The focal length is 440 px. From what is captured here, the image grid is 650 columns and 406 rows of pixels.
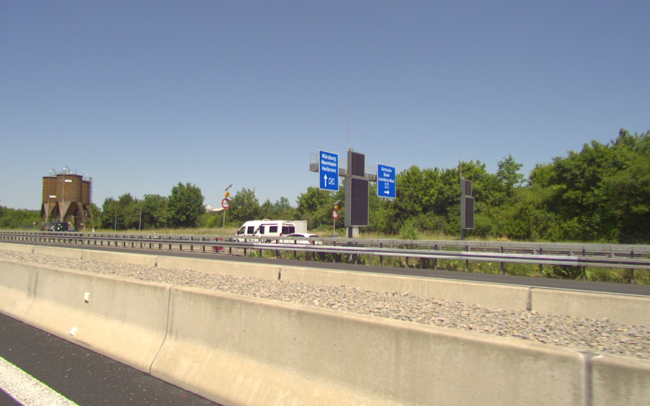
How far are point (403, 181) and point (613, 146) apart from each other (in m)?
27.3

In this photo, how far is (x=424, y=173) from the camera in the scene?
229ft

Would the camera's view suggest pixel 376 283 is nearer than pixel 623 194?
Yes

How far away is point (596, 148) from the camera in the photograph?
153ft

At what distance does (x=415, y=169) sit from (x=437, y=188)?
26.2ft

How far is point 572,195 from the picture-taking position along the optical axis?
46.7 metres

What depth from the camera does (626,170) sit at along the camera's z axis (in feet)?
151

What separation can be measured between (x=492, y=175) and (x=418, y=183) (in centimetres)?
1196

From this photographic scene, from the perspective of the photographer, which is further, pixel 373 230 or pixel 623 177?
pixel 373 230

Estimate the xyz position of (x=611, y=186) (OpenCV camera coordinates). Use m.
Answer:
(26.73, -1.50, 43.56)

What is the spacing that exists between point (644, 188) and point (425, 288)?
38476mm

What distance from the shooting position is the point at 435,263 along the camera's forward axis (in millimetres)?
19102

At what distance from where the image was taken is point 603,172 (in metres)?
44.7

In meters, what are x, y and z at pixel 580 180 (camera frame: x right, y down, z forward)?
(25.89, -2.18, 47.01)

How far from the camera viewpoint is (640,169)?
42751 mm

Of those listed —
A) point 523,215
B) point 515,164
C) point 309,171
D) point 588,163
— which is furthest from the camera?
point 515,164

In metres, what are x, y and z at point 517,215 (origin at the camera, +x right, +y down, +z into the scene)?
(21.79, 1.42, 52.03)

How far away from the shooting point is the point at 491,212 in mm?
55434

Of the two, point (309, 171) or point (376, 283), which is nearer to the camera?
point (376, 283)

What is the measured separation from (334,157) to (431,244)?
2343 cm

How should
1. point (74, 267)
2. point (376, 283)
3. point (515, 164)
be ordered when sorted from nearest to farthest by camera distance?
point (74, 267), point (376, 283), point (515, 164)

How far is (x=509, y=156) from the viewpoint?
189 ft

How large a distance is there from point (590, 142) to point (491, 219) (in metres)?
13.0
